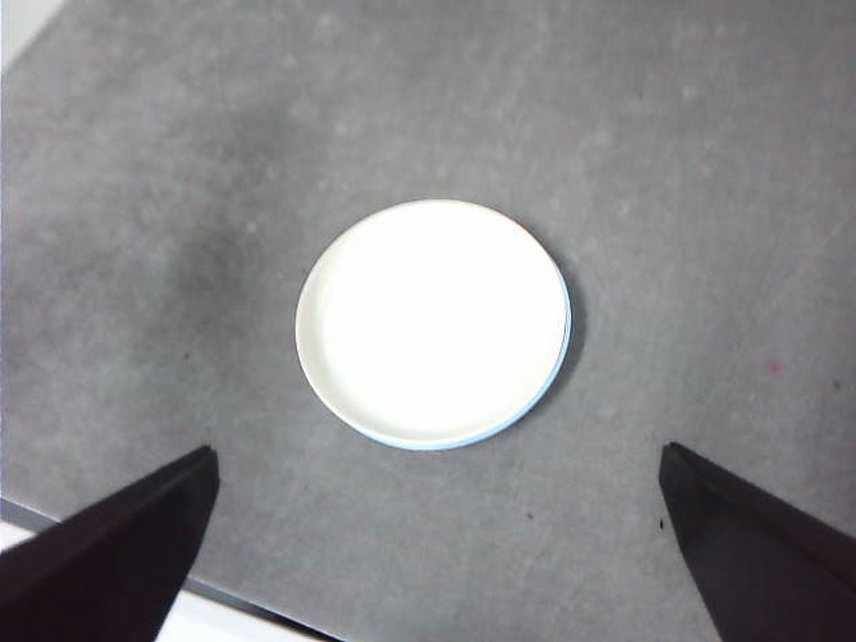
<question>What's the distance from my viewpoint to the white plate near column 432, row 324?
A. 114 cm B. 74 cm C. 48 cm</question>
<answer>C.</answer>
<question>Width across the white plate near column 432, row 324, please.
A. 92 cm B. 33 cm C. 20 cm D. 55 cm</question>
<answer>C.</answer>
